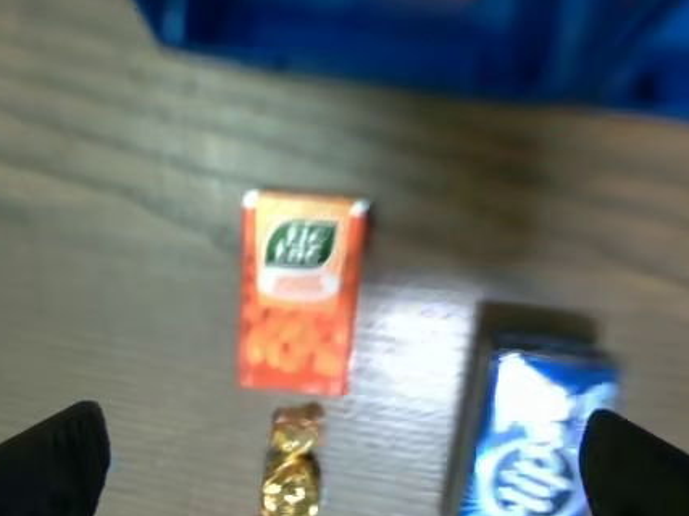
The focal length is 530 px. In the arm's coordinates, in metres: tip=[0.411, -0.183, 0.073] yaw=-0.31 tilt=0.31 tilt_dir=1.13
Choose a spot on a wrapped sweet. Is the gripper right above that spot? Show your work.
Wrapped sweet: pixel (291, 476)
Spot straight below the gripper: (339, 323)
Offset right in the image ≈ -0.017 m
Offset up in the image ≈ -0.059 m
Image right, in the arm's axes = (cos(yaw), sin(yaw)) = (cos(-0.31), sin(-0.31)) = (0.952, -0.305)
Image up, in the arm's axes = (-sin(yaw), cos(yaw)) = (0.305, 0.952)
Move = offset right × image right + offset up × image up = -0.017 × (0.952, -0.305) + (-0.059) × (0.305, 0.952) = (-0.034, -0.051) m
New position = tip + move = (0.411, -0.183) + (-0.034, -0.051) = (0.377, -0.234) m
Length of the move = √((-0.034)² + (-0.051)²) = 0.061 m
Lined up (within 0.02 m)? 0.061 ≥ 0.02, so no
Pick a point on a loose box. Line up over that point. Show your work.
Loose box: pixel (297, 292)
Spot straight below the gripper: (339, 323)
Offset right in the image ≈ -0.013 m
Offset up in the image ≈ 0.009 m
Image right, in the arm's axes = (cos(yaw), sin(yaw)) = (cos(-0.31), sin(-0.31)) = (0.952, -0.305)
Image up, in the arm's axes = (-sin(yaw), cos(yaw)) = (0.305, 0.952)
Move = offset right × image right + offset up × image up = -0.013 × (0.952, -0.305) + 0.009 × (0.305, 0.952) = (-0.010, 0.013) m
New position = tip + move = (0.411, -0.183) + (-0.010, 0.013) = (0.401, -0.170) m
Length of the move = √((-0.010)² + 0.013²) = 0.016 m
Lined up before the move (within 0.02 m)? 0.016 < 0.02, so yes
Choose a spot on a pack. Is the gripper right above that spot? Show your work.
Pack: pixel (521, 439)
Spot straight below the gripper: (339, 323)
Offset right in the image ≈ 0.056 m
Offset up in the image ≈ -0.031 m
Image right, in the arm's axes = (cos(yaw), sin(yaw)) = (cos(-0.31), sin(-0.31)) = (0.952, -0.305)
Image up, in the arm's axes = (-sin(yaw), cos(yaw)) = (0.305, 0.952)
Move = offset right × image right + offset up × image up = 0.056 × (0.952, -0.305) + (-0.031) × (0.305, 0.952) = (0.044, -0.047) m
New position = tip + move = (0.411, -0.183) + (0.044, -0.047) = (0.455, -0.230) m
Length of the move = √(0.044² + (-0.047)²) = 0.064 m
Lined up (within 0.02 m)? 0.064 ≥ 0.02, so no
